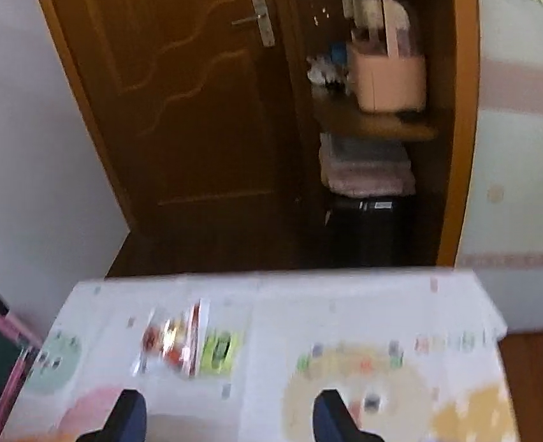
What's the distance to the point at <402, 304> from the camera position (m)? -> Roughly 0.503 meters
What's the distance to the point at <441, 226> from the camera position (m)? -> Roughly 0.933 meters
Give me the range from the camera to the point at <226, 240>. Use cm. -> Roughly 173.8 centimeters
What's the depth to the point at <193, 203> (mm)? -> Roughly 1741 millimeters
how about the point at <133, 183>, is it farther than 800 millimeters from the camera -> Yep
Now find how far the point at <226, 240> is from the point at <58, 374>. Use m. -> Roughly 1.276 meters
